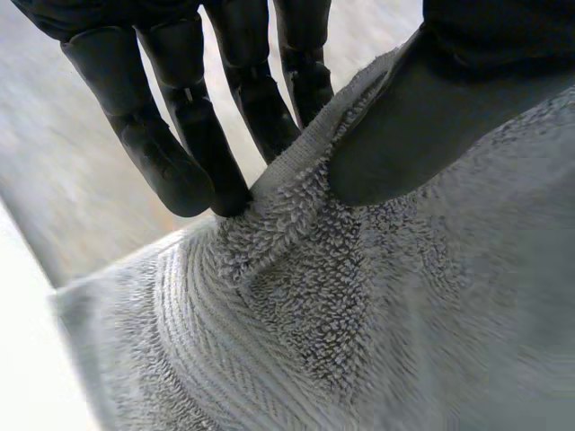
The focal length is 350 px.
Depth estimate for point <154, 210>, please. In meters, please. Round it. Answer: 0.58
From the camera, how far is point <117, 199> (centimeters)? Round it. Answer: 59
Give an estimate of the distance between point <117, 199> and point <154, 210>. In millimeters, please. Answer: 67
